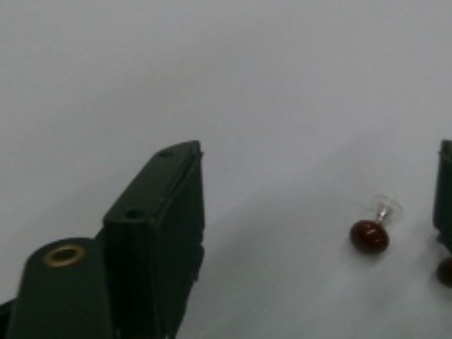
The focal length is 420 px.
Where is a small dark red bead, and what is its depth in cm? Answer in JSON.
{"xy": [367, 232], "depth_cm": 12.9}
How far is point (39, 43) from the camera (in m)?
0.17
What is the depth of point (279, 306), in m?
0.12
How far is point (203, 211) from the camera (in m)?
0.10
